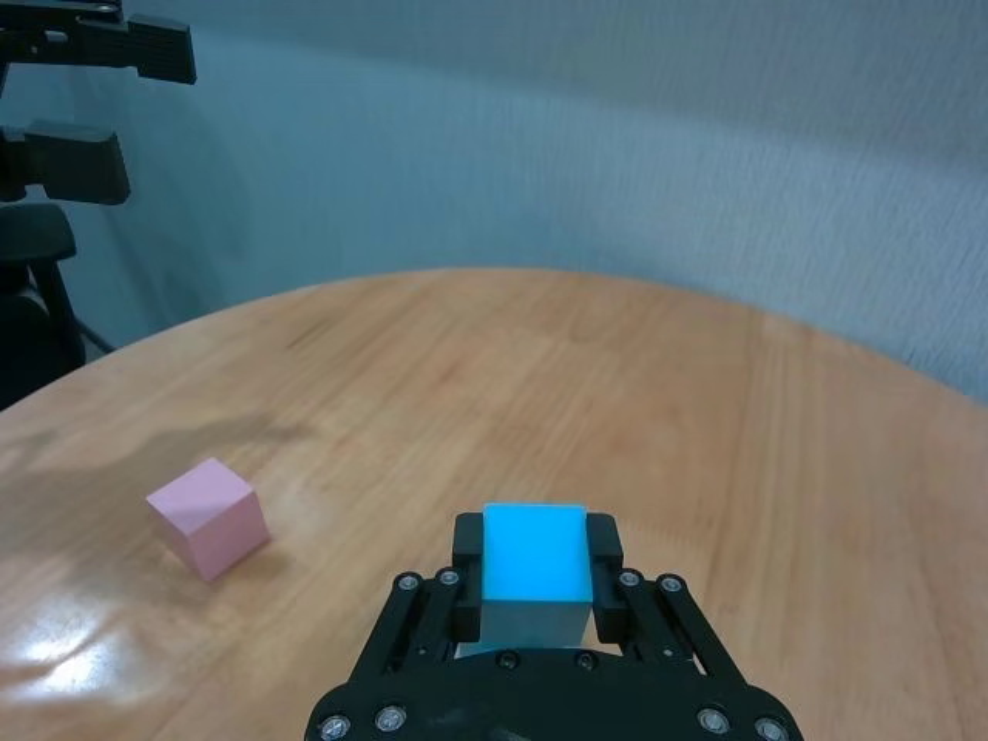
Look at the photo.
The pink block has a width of 1.5 inches.
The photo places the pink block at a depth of 9.1 inches.
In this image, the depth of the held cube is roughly 6.0 inches.
